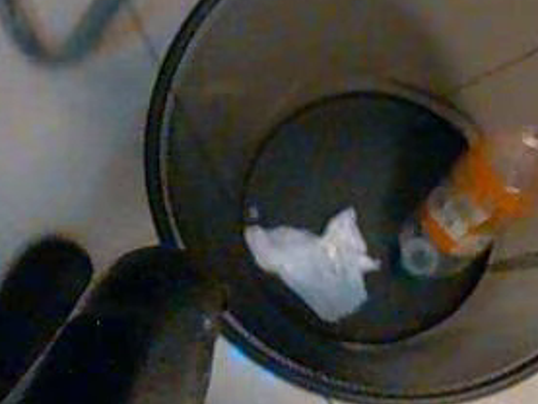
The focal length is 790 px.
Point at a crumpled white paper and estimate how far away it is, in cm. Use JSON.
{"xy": [313, 261], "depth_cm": 59.7}
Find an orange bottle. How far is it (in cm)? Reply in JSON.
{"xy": [482, 195], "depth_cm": 52.9}
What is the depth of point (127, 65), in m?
0.62
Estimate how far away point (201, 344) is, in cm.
8.9
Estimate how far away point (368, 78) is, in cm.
59.5
